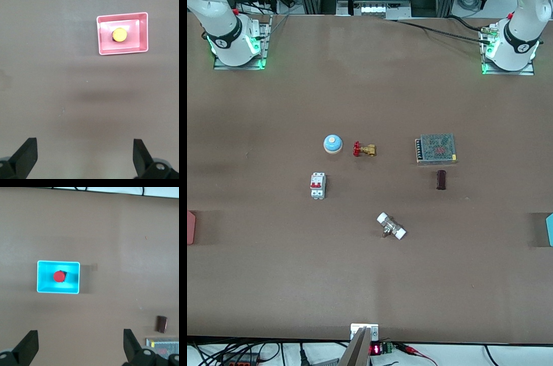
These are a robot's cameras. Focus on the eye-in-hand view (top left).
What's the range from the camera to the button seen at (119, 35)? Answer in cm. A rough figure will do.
about 46 cm
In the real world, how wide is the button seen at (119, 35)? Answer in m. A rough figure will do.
about 0.04 m
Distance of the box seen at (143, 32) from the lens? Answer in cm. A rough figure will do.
about 49 cm
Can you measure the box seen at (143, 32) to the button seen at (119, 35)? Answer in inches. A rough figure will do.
about 4 in
